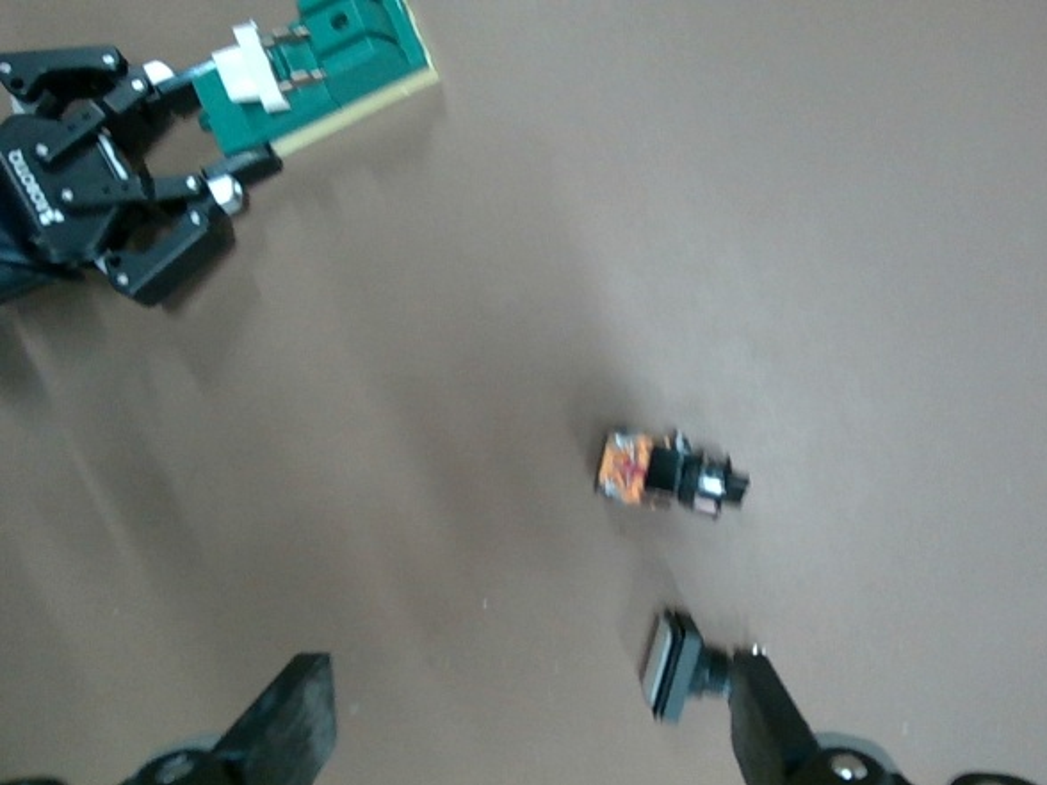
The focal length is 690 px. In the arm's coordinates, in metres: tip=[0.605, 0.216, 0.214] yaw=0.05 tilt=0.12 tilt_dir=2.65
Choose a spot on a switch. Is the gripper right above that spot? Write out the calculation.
Switch: pixel (673, 470)
Spot straight below the gripper: (593, 514)
Offset right in the picture: about 0.043 m
Offset up in the picture: about 0.028 m
Picture right, in the arm's axes = (cos(yaw), sin(yaw)) = (cos(0.05), sin(0.05)) = (0.999, 0.050)
Picture up, in the arm's axes = (-sin(yaw), cos(yaw)) = (-0.050, 0.999)
Move = offset right * picture right + offset up * picture up = 0.043 * (0.999, 0.050) + 0.028 * (-0.050, 0.999) = (0.042, 0.030) m
Target = tip + move = (0.605, 0.216) + (0.042, 0.030) = (0.647, 0.246) m
Distance to move = sqrt(0.042^2 + 0.030^2) = 0.052 m
Lined up (within 0.02 m)? 0.052 >= 0.02, so no
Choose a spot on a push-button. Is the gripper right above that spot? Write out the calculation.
Push-button: pixel (675, 663)
Spot straight below the gripper: (593, 514)
Offset right in the picture: about 0.044 m
Offset up in the picture: about -0.073 m
Picture right, in the arm's axes = (cos(yaw), sin(yaw)) = (cos(0.05), sin(0.05)) = (0.999, 0.050)
Picture up, in the arm's axes = (-sin(yaw), cos(yaw)) = (-0.050, 0.999)
Move = offset right * picture right + offset up * picture up = 0.044 * (0.999, 0.050) + (-0.073) * (-0.050, 0.999) = (0.048, -0.071) m
Target = tip + move = (0.605, 0.216) + (0.048, -0.071) = (0.653, 0.145) m
Distance to move = sqrt(0.048^2 + (-0.071)^2) = 0.086 m
Lined up (within 0.02 m)? 0.086 >= 0.02, so no
